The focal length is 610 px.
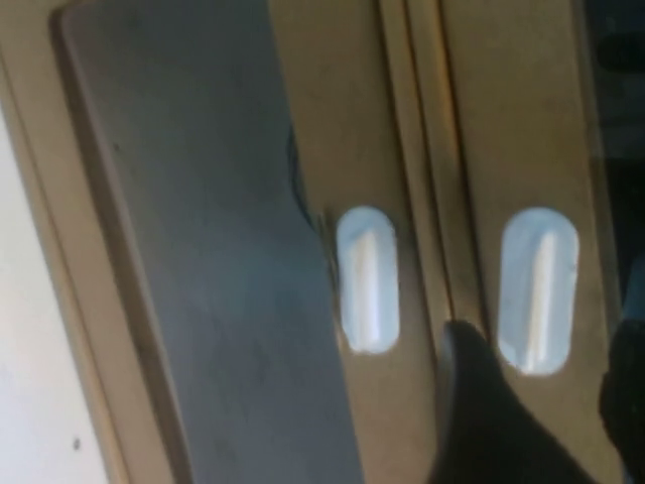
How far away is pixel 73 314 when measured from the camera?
0.734 feet

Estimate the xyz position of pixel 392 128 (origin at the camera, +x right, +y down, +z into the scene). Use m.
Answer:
(0.017, -0.026, 0.132)

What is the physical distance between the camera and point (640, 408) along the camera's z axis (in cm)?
10.5

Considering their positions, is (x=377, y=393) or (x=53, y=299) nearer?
(x=377, y=393)

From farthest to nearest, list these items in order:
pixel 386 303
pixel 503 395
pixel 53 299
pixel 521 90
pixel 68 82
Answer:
pixel 53 299, pixel 68 82, pixel 386 303, pixel 521 90, pixel 503 395

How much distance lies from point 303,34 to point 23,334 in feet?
0.499

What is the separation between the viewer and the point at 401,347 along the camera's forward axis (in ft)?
0.479

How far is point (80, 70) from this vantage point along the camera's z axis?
19.3 cm

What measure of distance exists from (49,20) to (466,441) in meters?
0.182

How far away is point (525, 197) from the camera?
0.123 meters

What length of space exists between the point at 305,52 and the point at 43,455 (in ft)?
0.567

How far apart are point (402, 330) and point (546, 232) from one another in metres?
0.041

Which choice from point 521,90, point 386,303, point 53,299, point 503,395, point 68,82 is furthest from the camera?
point 53,299

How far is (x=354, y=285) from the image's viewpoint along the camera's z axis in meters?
0.142

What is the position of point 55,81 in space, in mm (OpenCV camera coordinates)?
(-83, -54, 197)

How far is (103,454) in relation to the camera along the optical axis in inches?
9.24

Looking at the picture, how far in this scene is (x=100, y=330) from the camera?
8.58 inches

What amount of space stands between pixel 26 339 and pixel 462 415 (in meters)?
0.188

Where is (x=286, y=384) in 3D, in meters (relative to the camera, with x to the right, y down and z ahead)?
(-0.009, 0.042, 0.190)

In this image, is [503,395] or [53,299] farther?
[53,299]

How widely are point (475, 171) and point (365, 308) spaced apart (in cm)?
4.0

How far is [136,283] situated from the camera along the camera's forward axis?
0.677 feet
